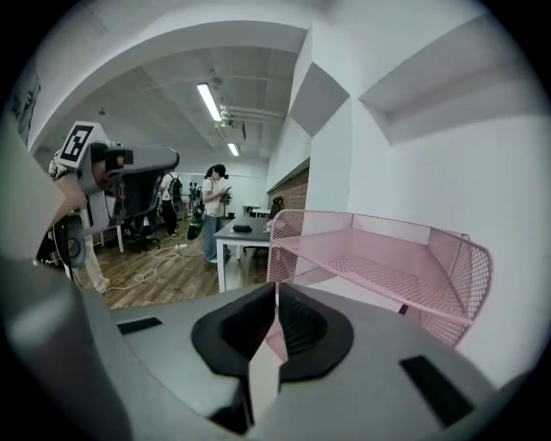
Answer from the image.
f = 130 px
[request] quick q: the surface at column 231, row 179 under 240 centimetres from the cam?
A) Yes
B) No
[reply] B
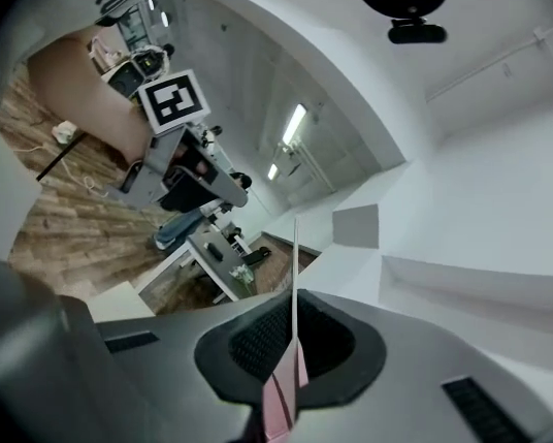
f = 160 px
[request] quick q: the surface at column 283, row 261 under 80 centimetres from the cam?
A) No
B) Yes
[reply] A
